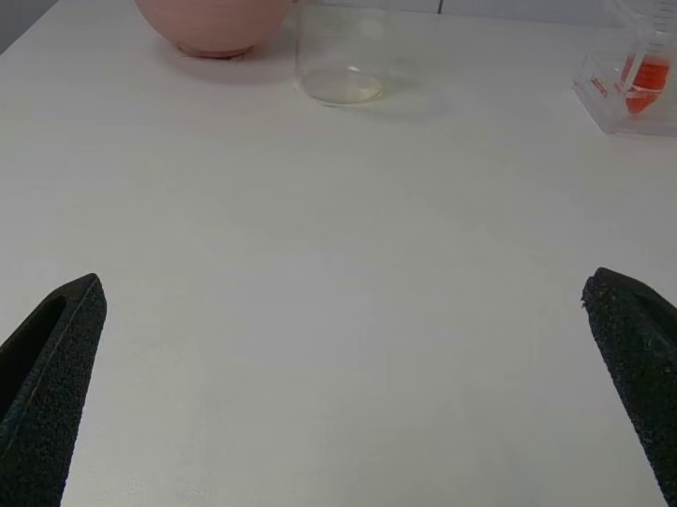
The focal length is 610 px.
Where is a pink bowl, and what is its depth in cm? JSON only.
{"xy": [217, 14], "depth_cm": 47.2}
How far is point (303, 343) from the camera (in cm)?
28.4
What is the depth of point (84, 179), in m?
0.37
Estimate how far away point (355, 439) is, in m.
0.25
